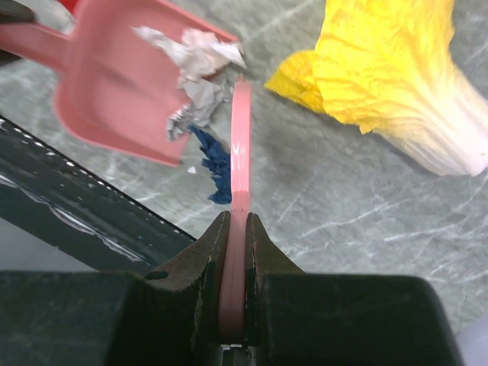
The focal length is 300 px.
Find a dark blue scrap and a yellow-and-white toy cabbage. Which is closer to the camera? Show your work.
Dark blue scrap: pixel (213, 164), depth ≈ 32.7 cm
Yellow-and-white toy cabbage: pixel (396, 76), depth ≈ 20.8 cm
Depths: 20.8 < 32.7
Closer to the camera: yellow-and-white toy cabbage
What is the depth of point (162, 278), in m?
0.065
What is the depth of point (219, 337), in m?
0.080
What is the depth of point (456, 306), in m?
0.397
